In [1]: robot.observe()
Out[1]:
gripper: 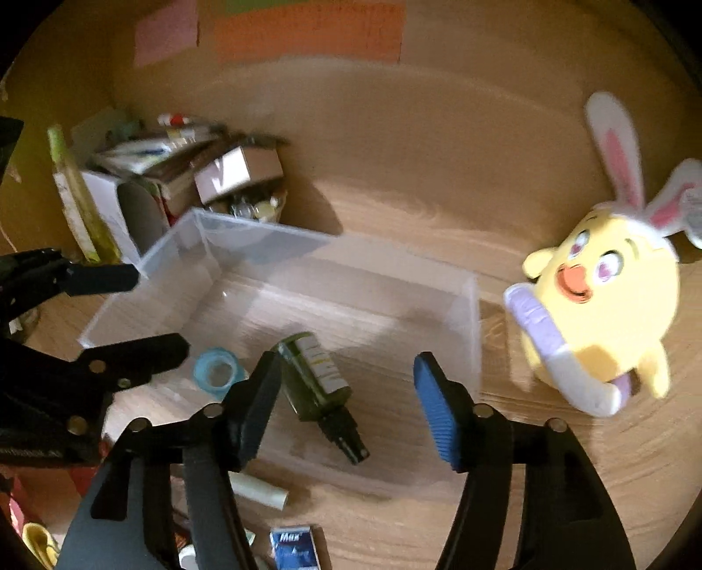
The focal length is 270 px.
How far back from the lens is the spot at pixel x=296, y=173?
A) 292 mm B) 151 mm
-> A
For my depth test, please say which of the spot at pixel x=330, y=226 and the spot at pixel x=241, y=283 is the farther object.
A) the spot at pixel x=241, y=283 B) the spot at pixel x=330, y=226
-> B
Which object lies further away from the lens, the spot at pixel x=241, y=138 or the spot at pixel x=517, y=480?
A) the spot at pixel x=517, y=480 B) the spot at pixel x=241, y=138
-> B
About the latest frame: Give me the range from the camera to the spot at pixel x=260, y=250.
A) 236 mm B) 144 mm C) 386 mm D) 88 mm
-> A
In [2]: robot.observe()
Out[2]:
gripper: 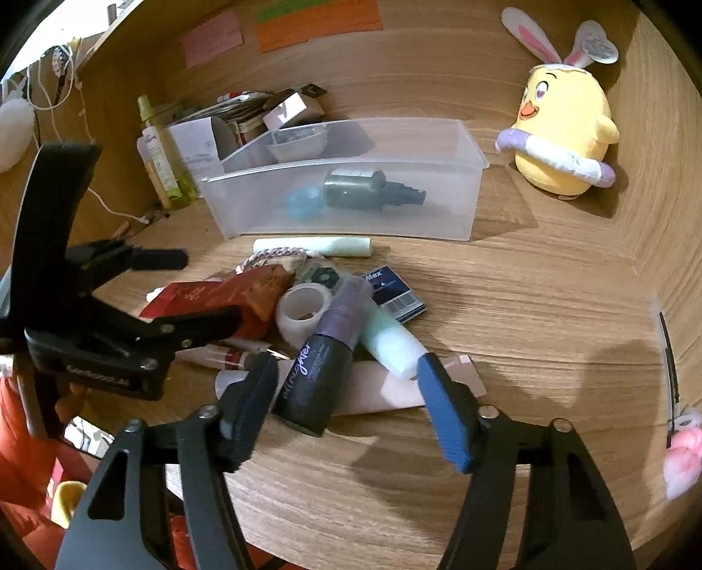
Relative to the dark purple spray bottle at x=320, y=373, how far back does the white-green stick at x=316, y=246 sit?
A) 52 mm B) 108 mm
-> B
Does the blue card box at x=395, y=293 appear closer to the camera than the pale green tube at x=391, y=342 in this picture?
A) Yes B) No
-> B
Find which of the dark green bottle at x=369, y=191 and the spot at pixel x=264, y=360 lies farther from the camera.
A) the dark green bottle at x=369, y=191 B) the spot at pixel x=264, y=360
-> A
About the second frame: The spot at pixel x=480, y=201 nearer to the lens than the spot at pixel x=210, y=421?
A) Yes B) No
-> B
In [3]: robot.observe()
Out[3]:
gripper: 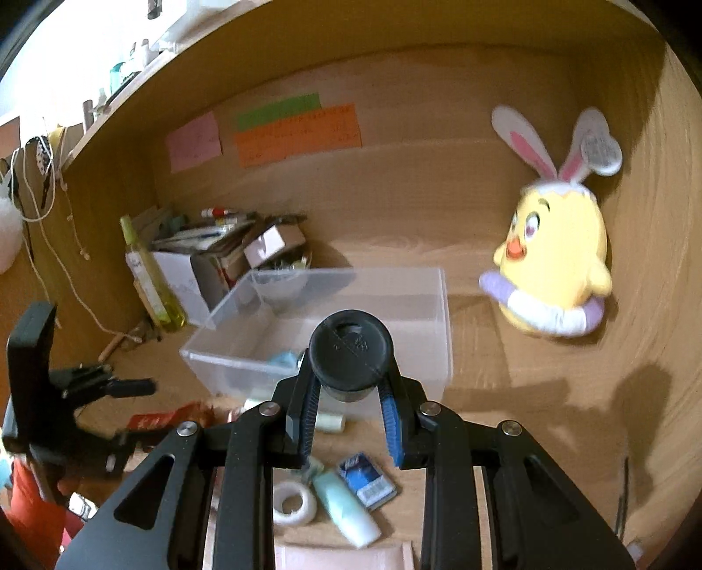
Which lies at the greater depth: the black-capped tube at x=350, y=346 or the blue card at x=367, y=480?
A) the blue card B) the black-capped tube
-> A
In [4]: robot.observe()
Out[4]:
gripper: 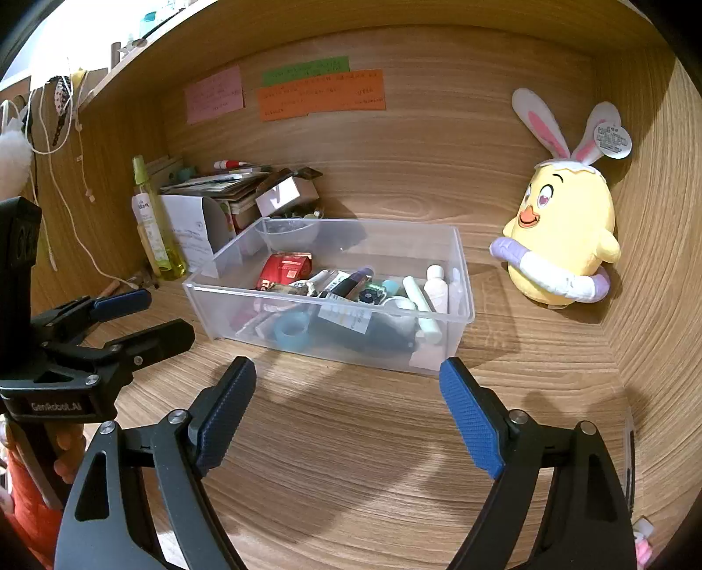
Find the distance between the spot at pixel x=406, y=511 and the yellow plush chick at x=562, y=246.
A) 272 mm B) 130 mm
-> A
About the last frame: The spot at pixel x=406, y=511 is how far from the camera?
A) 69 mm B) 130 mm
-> B
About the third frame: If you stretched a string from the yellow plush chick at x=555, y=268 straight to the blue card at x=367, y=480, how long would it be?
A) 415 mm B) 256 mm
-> B
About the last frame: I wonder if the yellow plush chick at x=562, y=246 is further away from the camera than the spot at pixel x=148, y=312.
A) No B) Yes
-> A
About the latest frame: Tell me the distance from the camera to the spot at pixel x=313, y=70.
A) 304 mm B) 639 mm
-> A
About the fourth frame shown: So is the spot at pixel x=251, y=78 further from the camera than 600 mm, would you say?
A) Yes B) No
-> B
